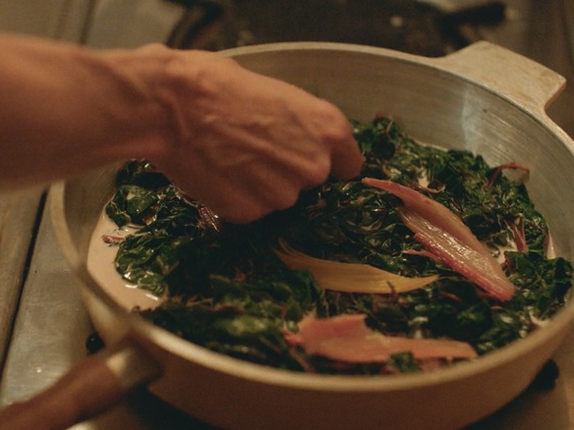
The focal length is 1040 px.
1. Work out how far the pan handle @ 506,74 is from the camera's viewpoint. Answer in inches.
around 26.4 inches
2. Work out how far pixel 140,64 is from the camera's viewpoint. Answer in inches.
around 19.2 inches
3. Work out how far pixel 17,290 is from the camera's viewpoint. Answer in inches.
around 25.0 inches
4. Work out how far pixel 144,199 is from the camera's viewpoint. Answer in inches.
around 25.4 inches
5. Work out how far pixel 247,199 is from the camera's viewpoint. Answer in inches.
around 21.3 inches
